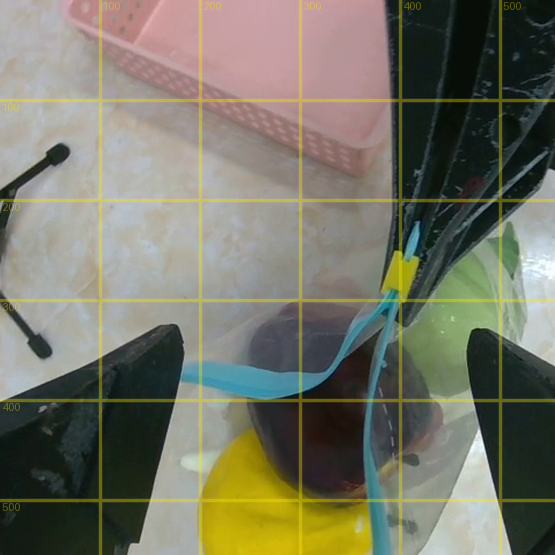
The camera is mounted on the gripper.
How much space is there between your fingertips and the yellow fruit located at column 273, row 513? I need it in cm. 9.5
